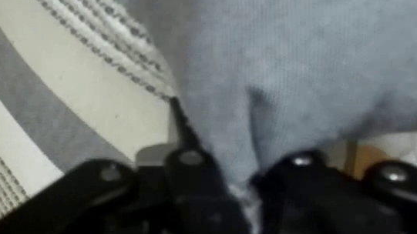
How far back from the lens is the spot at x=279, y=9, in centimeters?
15
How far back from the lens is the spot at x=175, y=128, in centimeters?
15
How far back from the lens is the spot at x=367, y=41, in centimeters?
16
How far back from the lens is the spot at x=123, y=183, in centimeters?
12
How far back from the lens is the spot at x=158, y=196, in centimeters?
12
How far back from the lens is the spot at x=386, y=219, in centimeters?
11
